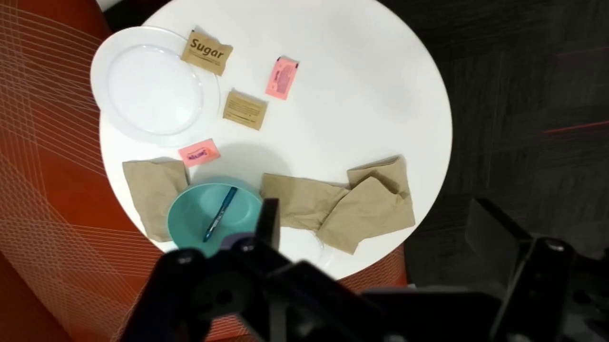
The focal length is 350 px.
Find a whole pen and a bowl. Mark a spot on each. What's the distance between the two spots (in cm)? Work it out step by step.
Whole pen: pixel (220, 214), depth ≈ 63.5 cm
Bowl: pixel (182, 209), depth ≈ 60.5 cm
Gap across the image ≈ 5.9 cm
Depth gap = 63.5 - 60.5 = 3.0 cm
Total distance = √(gap across the image² + depth gap²) = √(5.9² + 3.0²) = 6.6 cm
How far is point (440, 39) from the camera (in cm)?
126.2
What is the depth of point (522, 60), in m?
1.318
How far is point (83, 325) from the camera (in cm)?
110.8
